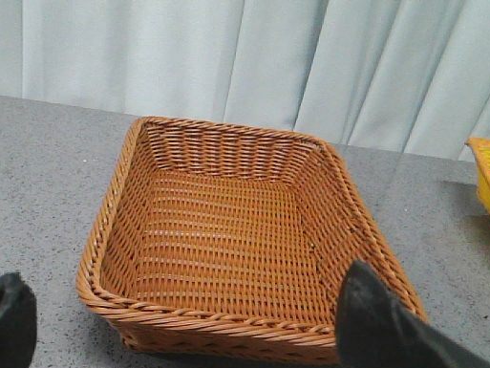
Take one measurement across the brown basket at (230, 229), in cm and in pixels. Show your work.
True size ~ 24.3 cm
Opposite edges: (92, 230), (391, 252)
Apparent size = sqrt((391 - 92)**2 + (252 - 230)**2) = 300 px
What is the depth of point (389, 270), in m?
0.370
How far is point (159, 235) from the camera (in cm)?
46.0
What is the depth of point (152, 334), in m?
0.315
